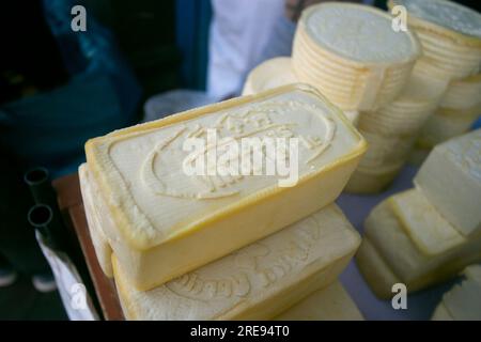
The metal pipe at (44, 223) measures 2.3 cm across.
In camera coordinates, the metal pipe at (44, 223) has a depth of 54.2 cm.
